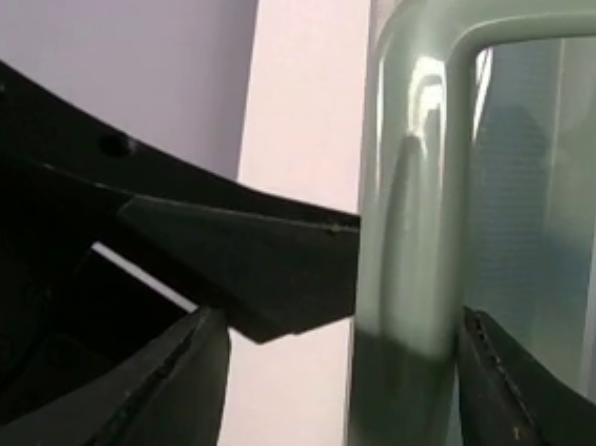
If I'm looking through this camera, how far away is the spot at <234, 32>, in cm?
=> Roughly 76.4 cm
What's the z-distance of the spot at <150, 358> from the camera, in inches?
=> Roughly 4.6 in
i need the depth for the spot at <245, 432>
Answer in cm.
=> Roughly 75.8 cm
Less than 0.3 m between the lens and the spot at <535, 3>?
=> Yes
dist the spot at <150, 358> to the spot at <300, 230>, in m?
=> Roughly 0.060 m
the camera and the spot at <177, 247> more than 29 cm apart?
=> No
